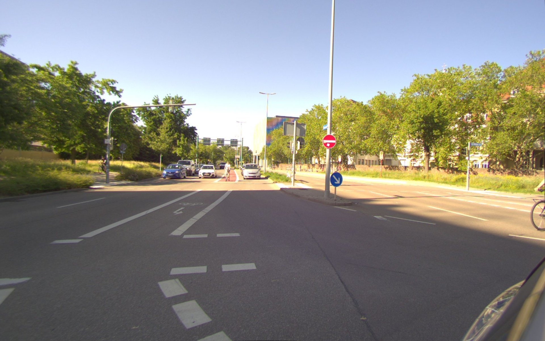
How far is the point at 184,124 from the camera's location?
79.7 metres

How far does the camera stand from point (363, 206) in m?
10.3

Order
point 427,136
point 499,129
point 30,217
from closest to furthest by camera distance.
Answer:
1. point 30,217
2. point 427,136
3. point 499,129

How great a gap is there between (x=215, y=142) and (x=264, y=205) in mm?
59104

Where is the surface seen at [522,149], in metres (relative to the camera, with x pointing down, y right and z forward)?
(-2.59, 39.11, 43.49)

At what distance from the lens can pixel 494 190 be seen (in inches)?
792

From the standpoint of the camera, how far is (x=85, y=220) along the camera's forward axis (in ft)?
24.3

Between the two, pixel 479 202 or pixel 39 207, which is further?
pixel 479 202

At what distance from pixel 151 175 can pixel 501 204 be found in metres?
25.7

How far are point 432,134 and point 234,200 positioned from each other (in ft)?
102

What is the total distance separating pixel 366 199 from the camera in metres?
12.4

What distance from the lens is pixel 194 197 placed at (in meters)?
12.6

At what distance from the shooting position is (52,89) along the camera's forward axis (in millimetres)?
19871

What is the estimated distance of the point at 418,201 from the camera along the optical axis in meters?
12.1

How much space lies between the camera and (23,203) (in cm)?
1040

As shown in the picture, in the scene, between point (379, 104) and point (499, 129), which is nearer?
point (499, 129)

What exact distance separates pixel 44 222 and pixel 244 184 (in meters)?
13.9

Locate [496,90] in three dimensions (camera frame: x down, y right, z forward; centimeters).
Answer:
(-1071, 3329, 4113)

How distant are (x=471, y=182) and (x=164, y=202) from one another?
2568cm

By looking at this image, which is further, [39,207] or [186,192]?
[186,192]

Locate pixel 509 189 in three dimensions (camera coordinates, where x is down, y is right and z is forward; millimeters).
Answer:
(1572, 17802, 20809)

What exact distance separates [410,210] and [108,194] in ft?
43.5

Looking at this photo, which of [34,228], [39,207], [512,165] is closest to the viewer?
[34,228]
